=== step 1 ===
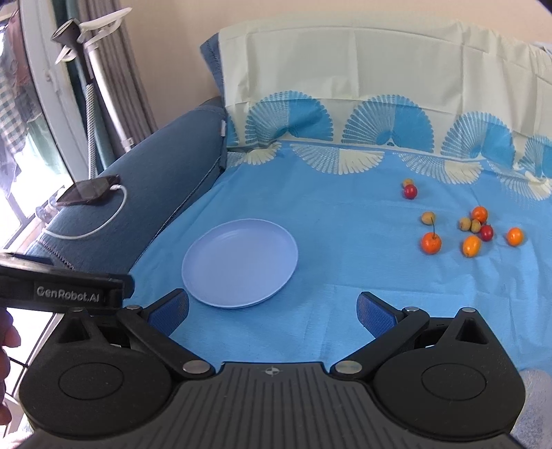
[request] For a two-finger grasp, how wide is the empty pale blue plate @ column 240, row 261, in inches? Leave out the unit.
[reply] 7.5
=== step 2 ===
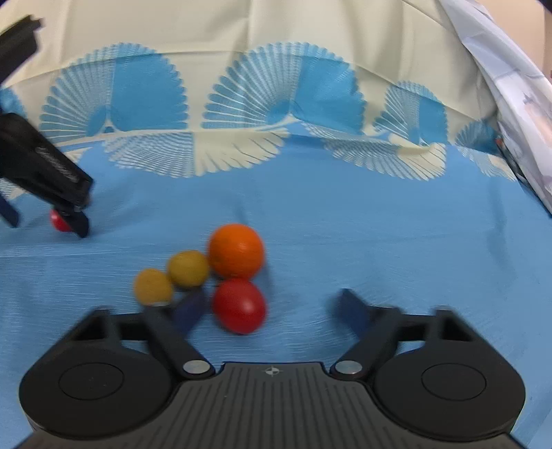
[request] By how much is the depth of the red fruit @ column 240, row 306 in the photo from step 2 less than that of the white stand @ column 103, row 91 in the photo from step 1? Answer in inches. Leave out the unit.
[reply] 19.8
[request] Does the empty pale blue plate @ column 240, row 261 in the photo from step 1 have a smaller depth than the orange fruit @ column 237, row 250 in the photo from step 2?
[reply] No
